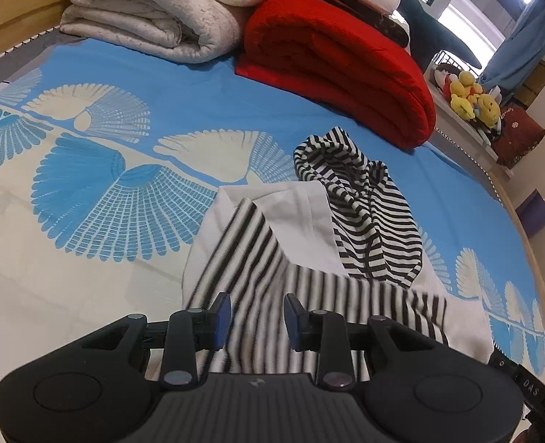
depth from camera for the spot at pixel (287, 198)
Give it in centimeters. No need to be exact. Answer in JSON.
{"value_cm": 34}
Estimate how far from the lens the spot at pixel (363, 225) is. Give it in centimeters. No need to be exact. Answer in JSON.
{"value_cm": 39}
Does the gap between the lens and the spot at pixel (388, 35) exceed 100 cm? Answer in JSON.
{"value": false}
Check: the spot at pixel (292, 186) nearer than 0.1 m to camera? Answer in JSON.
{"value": false}
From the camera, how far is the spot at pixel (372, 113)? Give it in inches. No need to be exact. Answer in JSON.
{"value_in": 25}
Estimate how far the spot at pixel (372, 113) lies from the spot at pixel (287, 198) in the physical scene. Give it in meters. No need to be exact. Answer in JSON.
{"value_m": 0.47}
